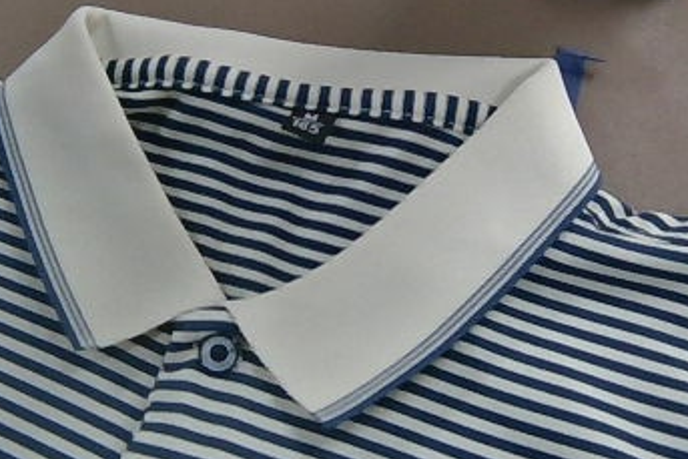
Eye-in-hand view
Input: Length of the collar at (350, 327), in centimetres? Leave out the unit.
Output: 16
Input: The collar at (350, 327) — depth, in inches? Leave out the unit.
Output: 10
